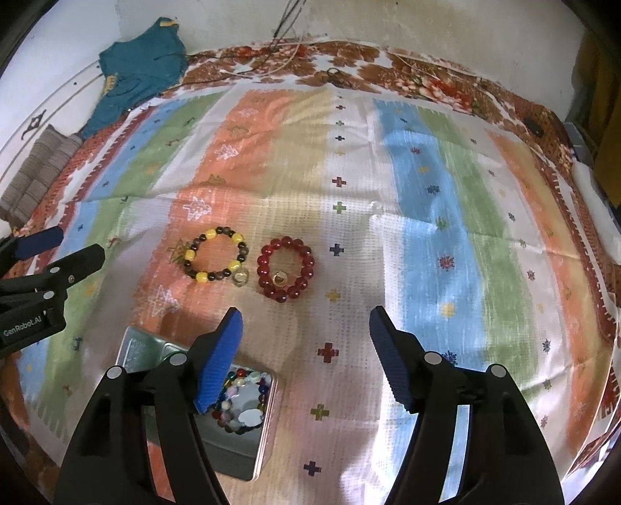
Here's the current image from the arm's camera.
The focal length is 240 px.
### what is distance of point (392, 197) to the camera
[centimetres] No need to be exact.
31

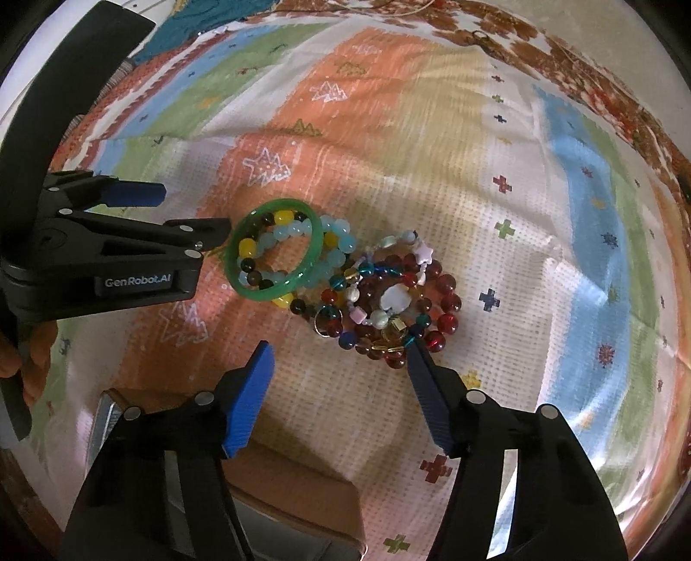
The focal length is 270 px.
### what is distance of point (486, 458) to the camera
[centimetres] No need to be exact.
5

